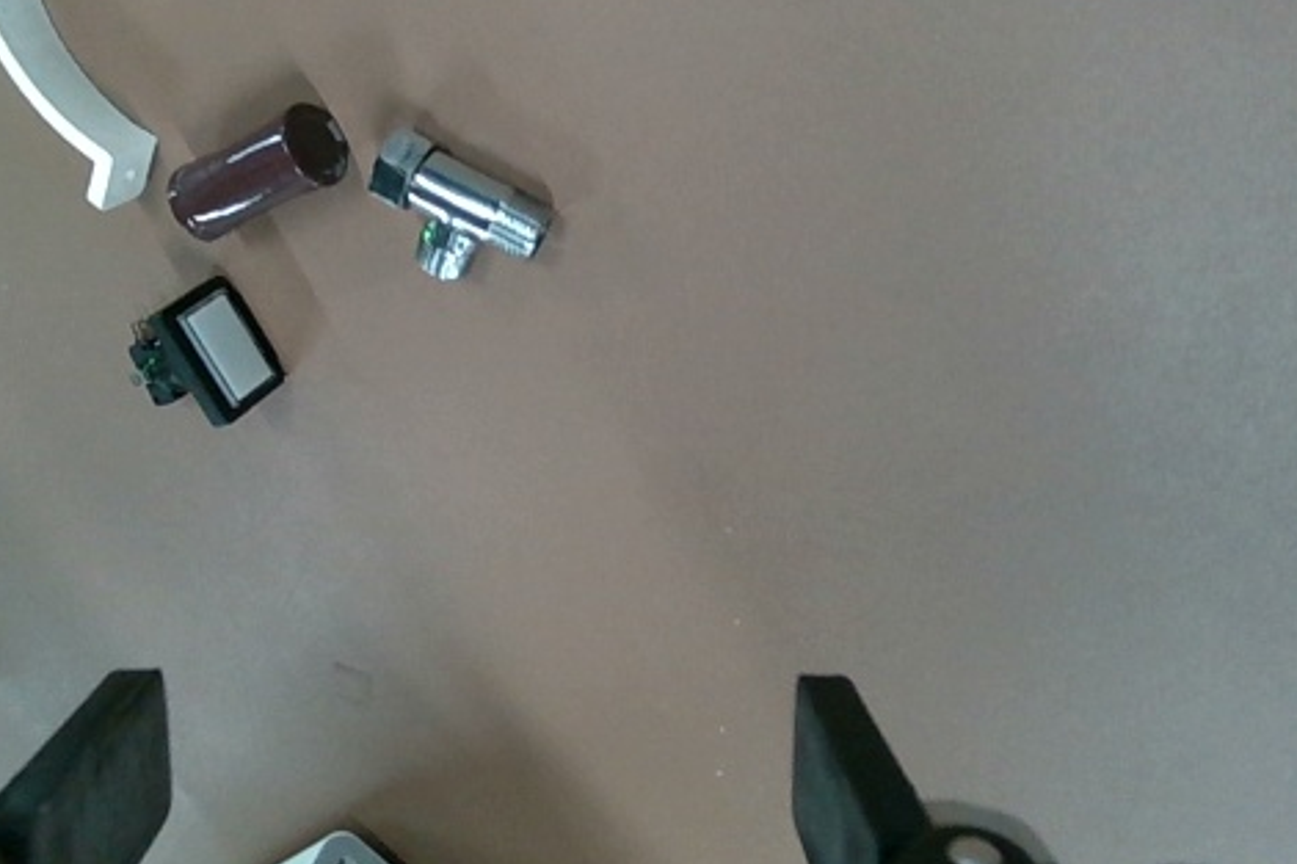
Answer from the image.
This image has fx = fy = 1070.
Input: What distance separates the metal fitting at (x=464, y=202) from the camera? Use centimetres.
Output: 34.2
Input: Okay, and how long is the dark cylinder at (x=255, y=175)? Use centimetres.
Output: 6.6
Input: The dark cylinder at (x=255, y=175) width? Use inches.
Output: 1.0
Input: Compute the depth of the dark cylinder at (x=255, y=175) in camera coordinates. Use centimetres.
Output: 35.6
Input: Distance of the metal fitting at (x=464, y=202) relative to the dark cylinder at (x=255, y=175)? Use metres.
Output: 0.073
